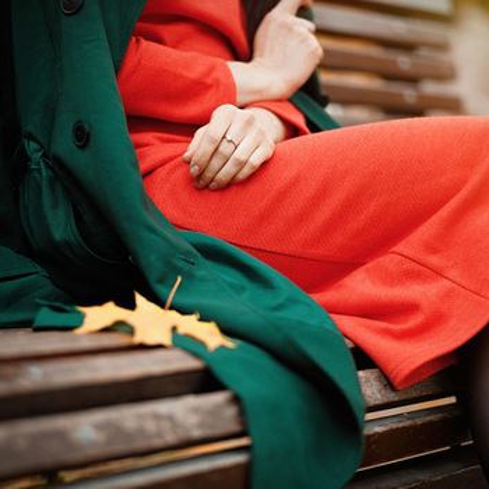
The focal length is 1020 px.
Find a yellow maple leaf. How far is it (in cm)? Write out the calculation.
Pixel: (152, 324)
Edge pixels: (77, 308), (232, 341)
Span in pixels = sqrt((232 - 77)^2 + (341 - 308)^2) = 158 px
True span: about 17.0 cm
Distance from the camera = focal length * true span / span in pixels = 1020 * 17.0 / 158 = 109.7 cm
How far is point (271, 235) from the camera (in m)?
1.234
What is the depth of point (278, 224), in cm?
123.0
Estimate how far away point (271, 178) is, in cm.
124.1
